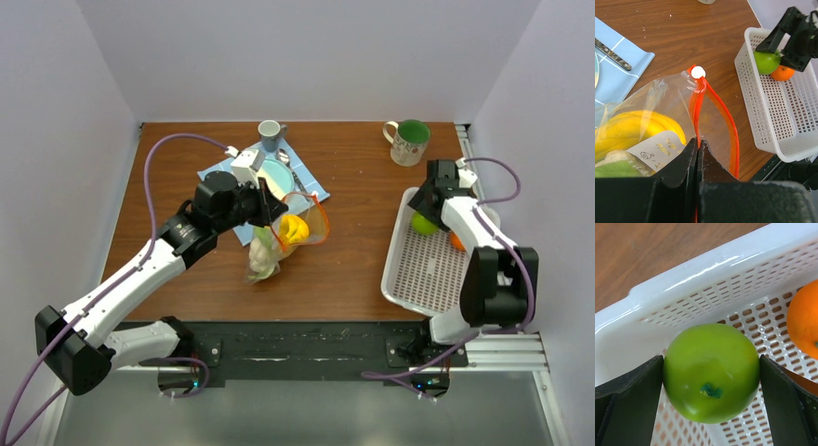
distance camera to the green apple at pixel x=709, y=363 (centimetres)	11.8
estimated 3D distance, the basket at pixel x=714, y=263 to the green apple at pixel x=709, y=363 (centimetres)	6.1
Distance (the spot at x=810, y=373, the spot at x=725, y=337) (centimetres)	14.9
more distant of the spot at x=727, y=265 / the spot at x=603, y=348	spot at x=603, y=348
